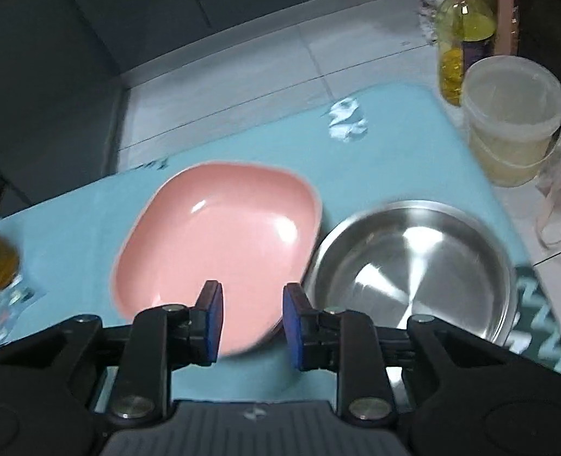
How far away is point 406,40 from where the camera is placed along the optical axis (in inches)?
47.02

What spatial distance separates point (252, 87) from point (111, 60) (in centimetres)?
57.6

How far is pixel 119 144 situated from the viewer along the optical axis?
4.274ft

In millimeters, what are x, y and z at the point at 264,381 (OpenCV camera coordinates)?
(-9, 96, 241)

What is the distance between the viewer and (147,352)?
0.076 meters

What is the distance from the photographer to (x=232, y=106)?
1.237 m

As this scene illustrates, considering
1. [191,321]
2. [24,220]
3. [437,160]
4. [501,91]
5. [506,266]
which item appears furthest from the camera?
[501,91]

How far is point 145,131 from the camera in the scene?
130.1 cm

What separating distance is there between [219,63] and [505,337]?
55.48 inches

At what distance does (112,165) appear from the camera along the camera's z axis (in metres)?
1.207

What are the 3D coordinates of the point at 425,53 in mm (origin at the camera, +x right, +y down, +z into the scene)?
(469, -538, 1138)

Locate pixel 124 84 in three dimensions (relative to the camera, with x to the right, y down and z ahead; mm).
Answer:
(-606, -556, 1425)

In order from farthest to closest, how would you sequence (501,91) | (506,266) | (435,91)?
(435,91), (501,91), (506,266)

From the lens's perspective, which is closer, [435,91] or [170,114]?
[435,91]

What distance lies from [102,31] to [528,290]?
1.489 m

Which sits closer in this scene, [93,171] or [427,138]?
[427,138]

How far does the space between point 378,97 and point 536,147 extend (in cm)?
55.5

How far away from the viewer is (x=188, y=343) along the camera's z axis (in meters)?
0.095

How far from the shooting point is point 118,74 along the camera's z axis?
4.514 feet

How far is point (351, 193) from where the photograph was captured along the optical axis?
299mm

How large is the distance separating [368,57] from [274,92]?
32.7cm

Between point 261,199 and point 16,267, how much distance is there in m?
0.272

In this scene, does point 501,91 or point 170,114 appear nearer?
point 501,91
